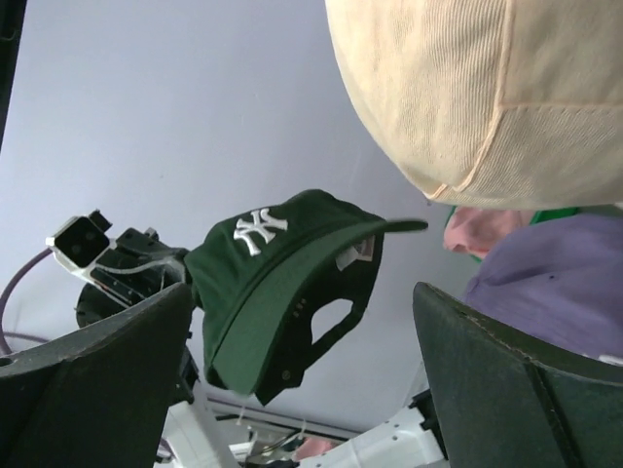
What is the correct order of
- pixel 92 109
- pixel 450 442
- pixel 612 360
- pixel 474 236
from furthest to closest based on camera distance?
pixel 92 109 > pixel 474 236 > pixel 612 360 > pixel 450 442

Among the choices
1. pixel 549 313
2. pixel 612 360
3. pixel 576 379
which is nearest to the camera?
pixel 576 379

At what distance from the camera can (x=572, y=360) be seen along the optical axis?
0.077 m

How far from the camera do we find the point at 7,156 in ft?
2.248

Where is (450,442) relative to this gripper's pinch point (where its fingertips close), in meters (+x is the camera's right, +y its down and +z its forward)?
(0.044, 0.040, -0.039)

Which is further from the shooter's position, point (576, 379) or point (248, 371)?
point (248, 371)

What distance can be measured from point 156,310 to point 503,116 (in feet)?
0.363

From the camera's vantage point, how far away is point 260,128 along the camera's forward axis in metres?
0.725

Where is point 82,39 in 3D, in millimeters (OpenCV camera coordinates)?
(-399, -344, 657)

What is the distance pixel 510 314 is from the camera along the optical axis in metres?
0.282

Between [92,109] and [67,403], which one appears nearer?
[67,403]

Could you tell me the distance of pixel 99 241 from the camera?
389 mm

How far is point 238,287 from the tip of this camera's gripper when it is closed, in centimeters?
12.2

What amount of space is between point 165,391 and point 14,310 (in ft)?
2.738

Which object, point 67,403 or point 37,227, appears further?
point 37,227

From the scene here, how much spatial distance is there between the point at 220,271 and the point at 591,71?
0.235 meters

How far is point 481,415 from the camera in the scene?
91 millimetres

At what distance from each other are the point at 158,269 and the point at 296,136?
0.469 m

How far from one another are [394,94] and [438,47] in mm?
27

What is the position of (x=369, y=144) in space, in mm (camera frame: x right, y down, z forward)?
(115, -183, 756)

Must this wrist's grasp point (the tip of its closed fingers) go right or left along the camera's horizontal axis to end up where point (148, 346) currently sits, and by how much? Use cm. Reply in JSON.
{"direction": "left", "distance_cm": 4.2}

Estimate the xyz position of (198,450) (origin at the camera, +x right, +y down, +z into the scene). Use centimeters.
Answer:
(-13.8, 26.1, 46.2)

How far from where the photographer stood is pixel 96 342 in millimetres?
86

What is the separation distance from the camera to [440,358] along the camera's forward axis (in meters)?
0.118

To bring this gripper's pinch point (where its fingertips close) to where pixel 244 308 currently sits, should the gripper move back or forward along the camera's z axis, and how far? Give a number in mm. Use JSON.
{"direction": "forward", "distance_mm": 106}

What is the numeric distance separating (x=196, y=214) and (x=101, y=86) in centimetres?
27.9

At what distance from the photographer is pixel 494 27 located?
85 millimetres
